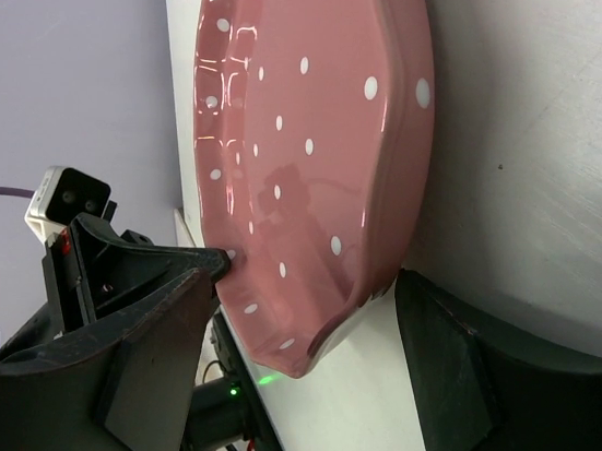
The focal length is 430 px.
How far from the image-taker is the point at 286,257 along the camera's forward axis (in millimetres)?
206

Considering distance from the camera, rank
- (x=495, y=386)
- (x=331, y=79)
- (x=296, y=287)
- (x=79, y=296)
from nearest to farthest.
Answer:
(x=495, y=386)
(x=331, y=79)
(x=296, y=287)
(x=79, y=296)

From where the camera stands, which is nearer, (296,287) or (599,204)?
(599,204)

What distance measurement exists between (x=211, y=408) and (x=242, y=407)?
0.096 feet

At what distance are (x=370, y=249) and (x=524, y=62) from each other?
5.8 centimetres

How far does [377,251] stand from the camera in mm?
112

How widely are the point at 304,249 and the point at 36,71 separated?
1.365 ft

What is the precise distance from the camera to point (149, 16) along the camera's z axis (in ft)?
1.500

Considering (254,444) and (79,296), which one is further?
(254,444)

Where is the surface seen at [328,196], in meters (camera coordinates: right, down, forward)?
(0.010, -0.011, 0.163)

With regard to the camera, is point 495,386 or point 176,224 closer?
point 495,386

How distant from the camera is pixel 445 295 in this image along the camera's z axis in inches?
4.44

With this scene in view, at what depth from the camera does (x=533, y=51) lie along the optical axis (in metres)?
0.098

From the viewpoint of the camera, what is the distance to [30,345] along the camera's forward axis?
0.262 metres

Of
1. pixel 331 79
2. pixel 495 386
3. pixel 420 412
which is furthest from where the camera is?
pixel 331 79

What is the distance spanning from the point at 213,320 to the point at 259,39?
34.7 centimetres

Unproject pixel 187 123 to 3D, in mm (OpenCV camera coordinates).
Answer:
(-119, -107, 450)

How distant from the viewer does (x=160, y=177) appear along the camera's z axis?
58.3 cm

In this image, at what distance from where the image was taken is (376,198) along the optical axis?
4.09 inches

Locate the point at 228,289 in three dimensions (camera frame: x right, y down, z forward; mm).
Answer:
(-39, 35, 233)

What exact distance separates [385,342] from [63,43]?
44.9 centimetres

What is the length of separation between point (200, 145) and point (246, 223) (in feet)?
0.196

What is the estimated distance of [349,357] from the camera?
219 mm
